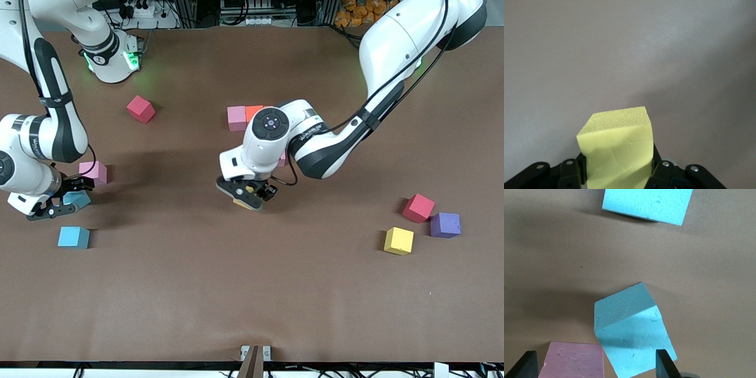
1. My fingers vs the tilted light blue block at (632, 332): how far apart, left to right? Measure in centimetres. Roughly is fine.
right: 3 cm
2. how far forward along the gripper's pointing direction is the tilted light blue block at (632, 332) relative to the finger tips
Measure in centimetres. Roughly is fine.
around 1 cm
